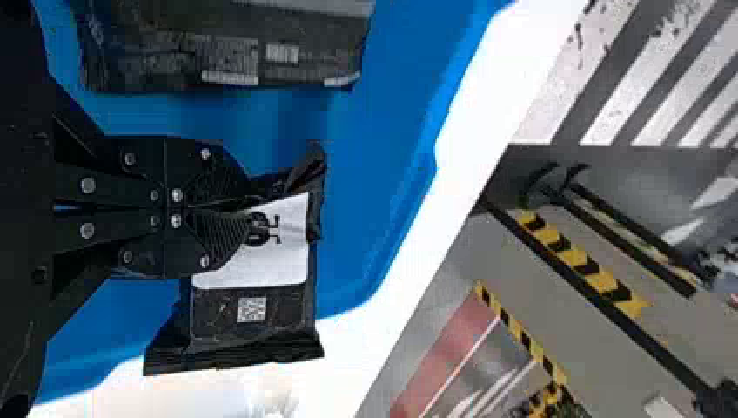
> So how far away from us is point [54, 345] in this picture in m? Use a full sentence.
The estimated depth of point [54, 345] from the camera is 0.173 m.
> So how far away from us is point [331, 345] in this picture in m? Use a full sentence.
The estimated depth of point [331, 345] from the camera is 0.451 m.
> So how far away from us is point [712, 194] in this picture in m? Use a full sentence.
The estimated depth of point [712, 194] from the camera is 5.402 m.
> So how far away from us is point [368, 324] in this picture in m? Use a full sentence.
The estimated depth of point [368, 324] from the camera is 0.463 m.
> So how far away from us is point [500, 324] in this picture in m? Use a full sentence.
The estimated depth of point [500, 324] from the camera is 3.657 m.
